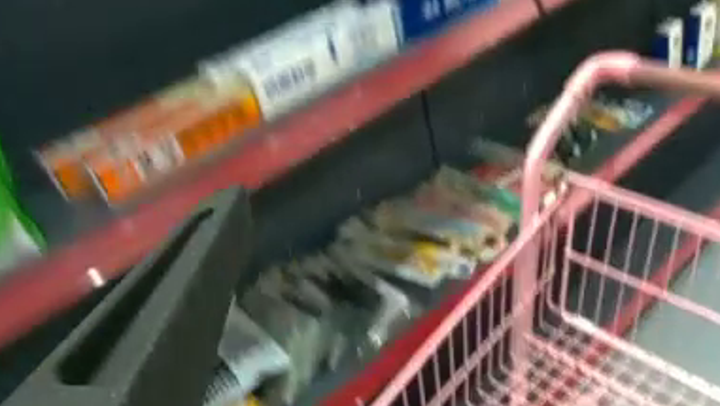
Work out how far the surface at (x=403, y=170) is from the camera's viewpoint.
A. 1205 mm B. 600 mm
A
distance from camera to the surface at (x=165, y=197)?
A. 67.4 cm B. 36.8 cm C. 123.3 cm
A
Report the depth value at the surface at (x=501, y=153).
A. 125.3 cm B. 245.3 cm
A
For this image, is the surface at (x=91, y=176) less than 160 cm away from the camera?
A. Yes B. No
A
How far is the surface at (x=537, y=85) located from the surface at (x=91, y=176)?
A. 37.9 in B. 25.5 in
A
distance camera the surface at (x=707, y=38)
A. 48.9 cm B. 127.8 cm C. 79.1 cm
B
